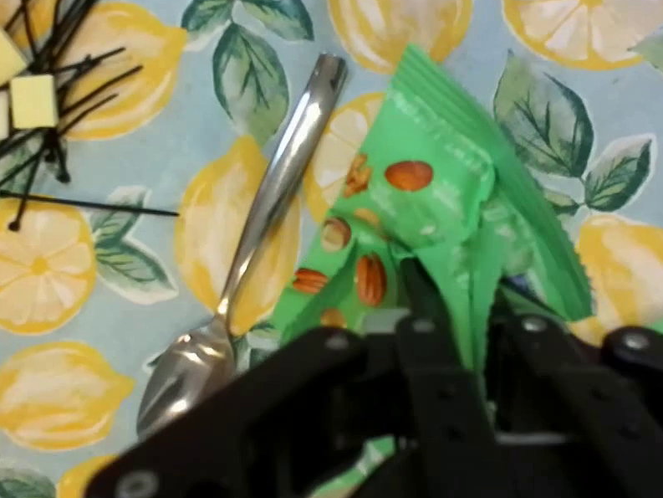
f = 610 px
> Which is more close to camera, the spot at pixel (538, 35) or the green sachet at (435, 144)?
green sachet at (435, 144)
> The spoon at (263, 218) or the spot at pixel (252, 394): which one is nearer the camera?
spot at pixel (252, 394)
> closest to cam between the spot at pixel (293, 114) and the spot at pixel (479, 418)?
spot at pixel (479, 418)
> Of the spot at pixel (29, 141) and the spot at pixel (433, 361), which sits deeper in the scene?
spot at pixel (29, 141)
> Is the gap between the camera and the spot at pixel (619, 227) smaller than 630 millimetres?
yes
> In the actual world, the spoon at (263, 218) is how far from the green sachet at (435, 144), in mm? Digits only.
128
